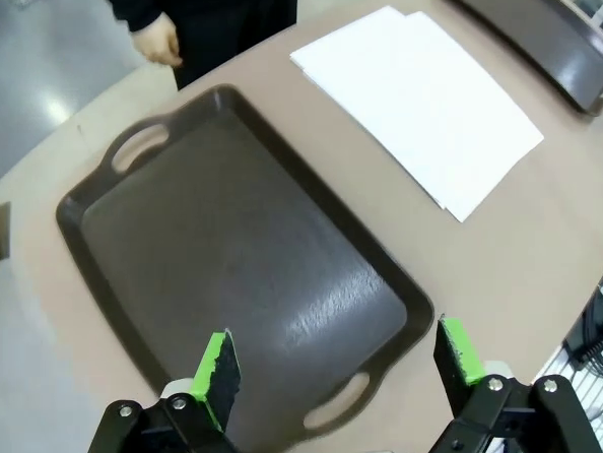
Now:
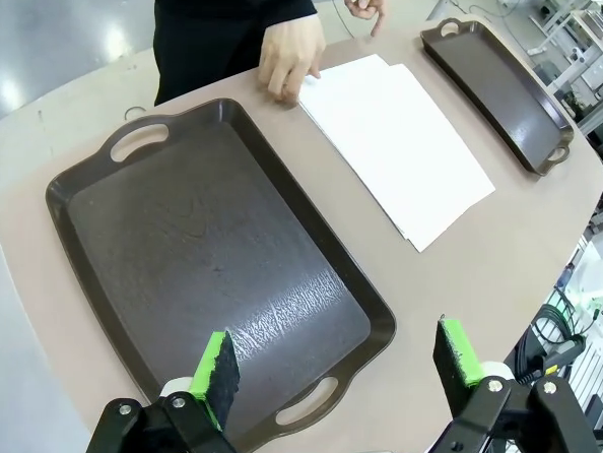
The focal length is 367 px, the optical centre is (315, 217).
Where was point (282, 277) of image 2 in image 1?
[302, 268]
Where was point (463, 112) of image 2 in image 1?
[496, 54]
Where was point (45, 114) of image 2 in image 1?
[84, 127]
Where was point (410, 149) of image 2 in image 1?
[439, 104]
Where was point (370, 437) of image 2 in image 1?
[411, 435]
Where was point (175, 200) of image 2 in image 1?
[182, 200]
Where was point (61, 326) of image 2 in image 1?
[86, 341]
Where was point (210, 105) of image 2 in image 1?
[206, 95]
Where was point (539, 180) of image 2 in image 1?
[593, 121]
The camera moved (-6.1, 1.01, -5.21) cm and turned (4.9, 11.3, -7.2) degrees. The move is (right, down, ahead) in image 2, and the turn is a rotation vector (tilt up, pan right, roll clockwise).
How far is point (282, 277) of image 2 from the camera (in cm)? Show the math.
Same point in image 1: (302, 268)
Lens distortion: small
Corrected for the turn = (302, 268) rotated by (-4.9, -11.3, 7.2) degrees = (219, 296)
Shift in x = 219 - 282 = -63 px
Pixels from centre = 219 - 315 = -96 px
Depth = (focal length · move right - pixels from centre · move ahead) / shift = (367 · (-6.1) - (-96) · (-5.21)) / (-63) = (-2238.7 - 500.16) / (-63) = -2738.86 / (-63) = 43.5 cm
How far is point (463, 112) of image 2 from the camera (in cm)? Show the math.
Same point in image 1: (496, 54)
Lens distortion: too large to triangulate
Depth by eye ≈ 65.5 cm
